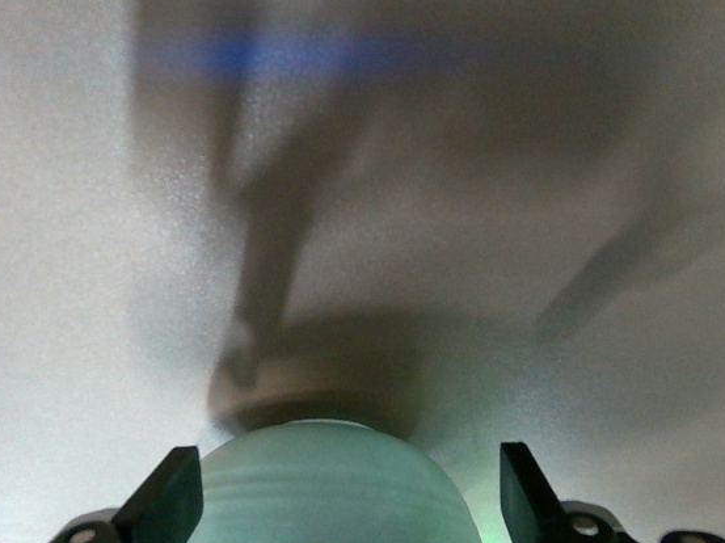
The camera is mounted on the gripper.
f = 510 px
camera-nearest of the point at (x=131, y=346) and the point at (x=320, y=291): the point at (x=320, y=291)
camera-nearest of the point at (x=230, y=297) and the point at (x=359, y=74): the point at (x=359, y=74)
the point at (x=527, y=189) z-depth: 11.9cm
